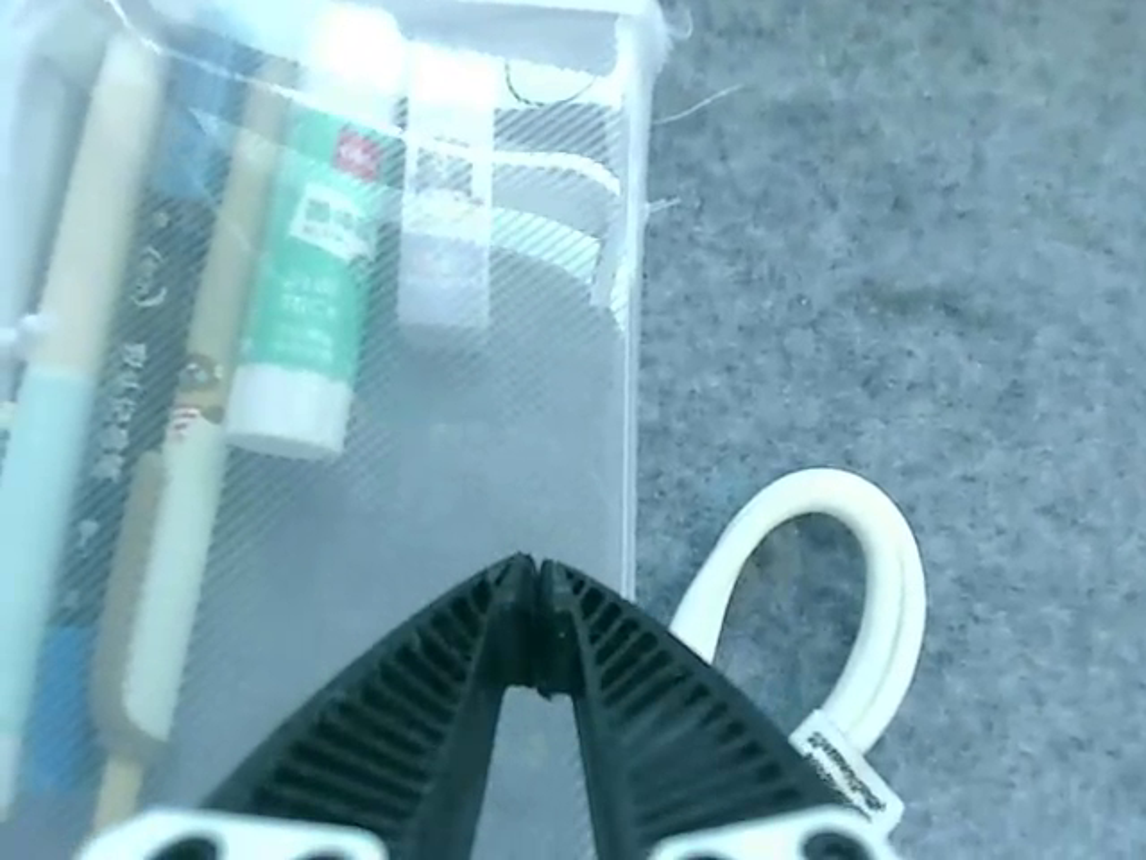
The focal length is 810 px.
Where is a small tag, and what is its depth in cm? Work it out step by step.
Position in the image: (846, 765)
Opposite edges: (803, 724), (897, 823)
Size in pixels = sqrt((897 - 803)^2 + (823 - 724)^2) = 137 px
True size ≈ 2.5 cm
Depth = focal length * true size / size in pixels = 810 * 2.5 / 137 = 14.8 cm
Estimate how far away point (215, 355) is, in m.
0.134
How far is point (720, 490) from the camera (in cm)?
15.5
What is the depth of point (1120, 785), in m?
0.152
